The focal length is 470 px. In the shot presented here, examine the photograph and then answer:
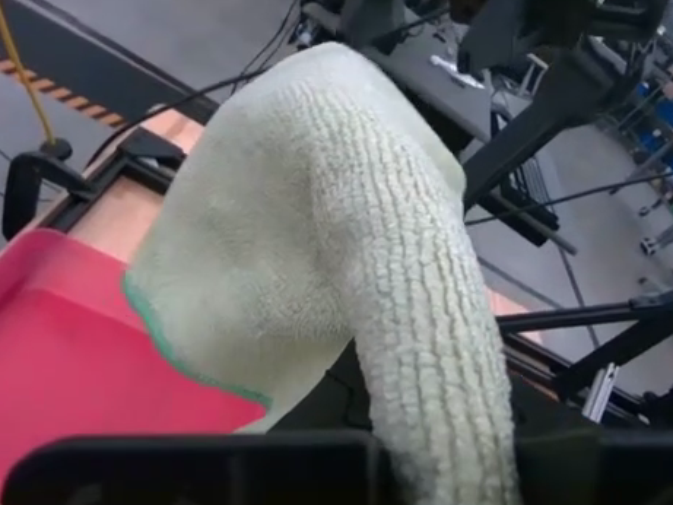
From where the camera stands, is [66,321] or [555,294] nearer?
[66,321]

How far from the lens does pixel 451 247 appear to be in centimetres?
7.2

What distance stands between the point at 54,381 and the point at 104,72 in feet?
6.789

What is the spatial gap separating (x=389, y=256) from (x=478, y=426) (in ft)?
0.087

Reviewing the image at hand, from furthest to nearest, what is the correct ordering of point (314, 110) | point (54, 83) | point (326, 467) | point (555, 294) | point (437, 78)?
point (555, 294) > point (54, 83) > point (437, 78) > point (314, 110) > point (326, 467)

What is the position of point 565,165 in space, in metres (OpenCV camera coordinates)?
(2.129, -0.806, 4.261)

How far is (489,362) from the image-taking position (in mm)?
63

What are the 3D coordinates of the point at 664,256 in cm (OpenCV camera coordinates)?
(322.3, 3.5, 442.3)

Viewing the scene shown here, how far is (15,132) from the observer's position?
1621 millimetres

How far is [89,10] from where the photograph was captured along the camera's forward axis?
7.643 ft

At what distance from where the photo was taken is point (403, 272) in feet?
0.222

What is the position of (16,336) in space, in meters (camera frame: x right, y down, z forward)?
(-0.262, 0.069, 0.399)

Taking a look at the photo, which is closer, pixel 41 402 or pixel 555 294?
pixel 41 402

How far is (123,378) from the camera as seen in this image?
41.9 cm

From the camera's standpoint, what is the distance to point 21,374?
382 mm

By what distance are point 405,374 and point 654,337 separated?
73.8cm

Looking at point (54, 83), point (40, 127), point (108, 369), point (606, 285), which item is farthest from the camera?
point (606, 285)

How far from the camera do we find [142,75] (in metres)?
2.221

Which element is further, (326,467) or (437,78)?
(437,78)

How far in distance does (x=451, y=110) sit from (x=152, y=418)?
82.9cm

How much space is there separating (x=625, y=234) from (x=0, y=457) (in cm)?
518.9

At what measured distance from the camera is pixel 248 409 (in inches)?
18.09
